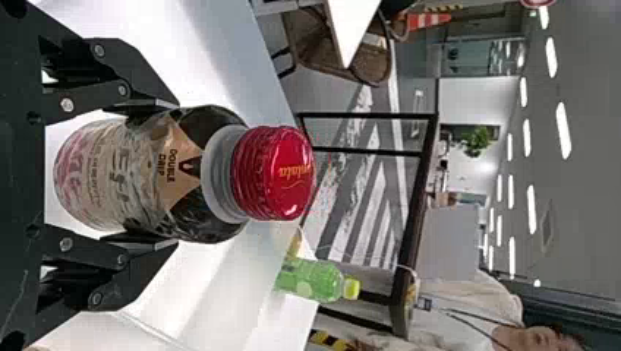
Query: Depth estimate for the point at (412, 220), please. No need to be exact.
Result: 1.3m
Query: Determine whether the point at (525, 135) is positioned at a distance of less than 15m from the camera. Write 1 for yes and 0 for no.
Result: 1
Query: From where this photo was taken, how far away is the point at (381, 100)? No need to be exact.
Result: 4.7m
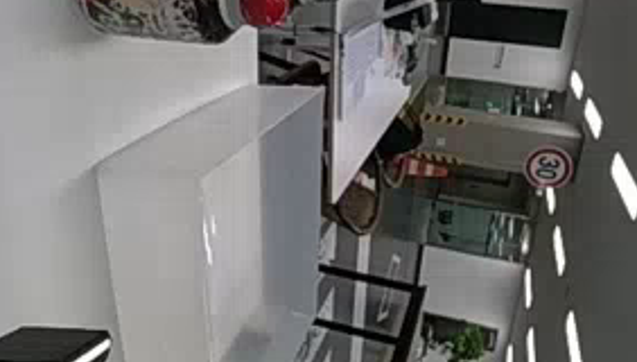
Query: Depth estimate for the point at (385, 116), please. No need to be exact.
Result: 1.9m
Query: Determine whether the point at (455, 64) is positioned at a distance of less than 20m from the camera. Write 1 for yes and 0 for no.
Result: 1
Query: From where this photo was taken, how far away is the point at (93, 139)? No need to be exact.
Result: 0.4m
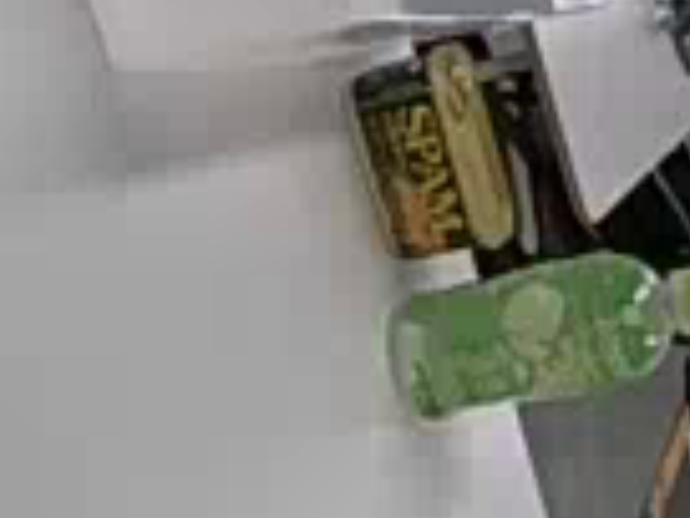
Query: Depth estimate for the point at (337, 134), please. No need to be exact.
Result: 0.5m
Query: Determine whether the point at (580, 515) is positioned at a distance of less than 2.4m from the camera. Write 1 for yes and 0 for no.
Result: 0
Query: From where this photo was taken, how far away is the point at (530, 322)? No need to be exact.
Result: 0.5m
